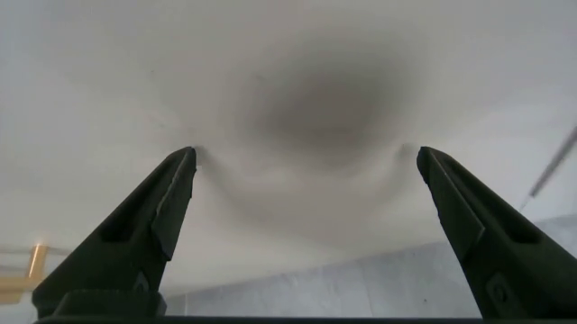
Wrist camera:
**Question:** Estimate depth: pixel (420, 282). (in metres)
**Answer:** About 0.618 metres.

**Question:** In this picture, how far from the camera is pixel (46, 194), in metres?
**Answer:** The camera is 0.162 metres from pixel (46, 194).

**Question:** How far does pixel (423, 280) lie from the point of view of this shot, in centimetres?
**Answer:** Somewhere near 61.7 centimetres.

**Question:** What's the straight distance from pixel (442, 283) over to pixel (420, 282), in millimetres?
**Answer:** Straight line: 41 millimetres.

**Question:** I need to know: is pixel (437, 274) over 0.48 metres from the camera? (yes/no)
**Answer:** Yes

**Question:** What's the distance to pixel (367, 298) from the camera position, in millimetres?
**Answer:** Looks like 661 millimetres.

